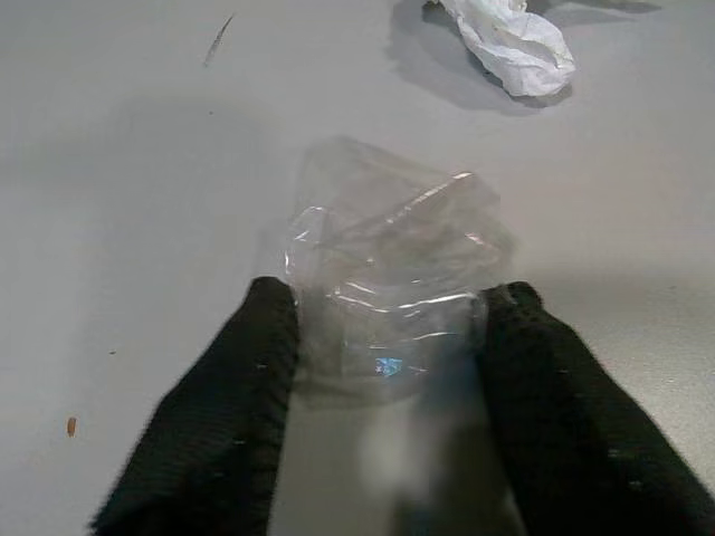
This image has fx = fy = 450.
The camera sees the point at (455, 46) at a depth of 15.7 centimeters.
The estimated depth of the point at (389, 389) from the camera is 9.2 centimeters.
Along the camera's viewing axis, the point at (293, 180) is 12.4 centimeters out.
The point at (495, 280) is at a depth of 9.7 centimeters.
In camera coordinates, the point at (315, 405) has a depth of 9.0 centimeters.
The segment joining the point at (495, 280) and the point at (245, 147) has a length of 8.4 centimeters.
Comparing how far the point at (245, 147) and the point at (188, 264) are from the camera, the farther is the point at (245, 147).
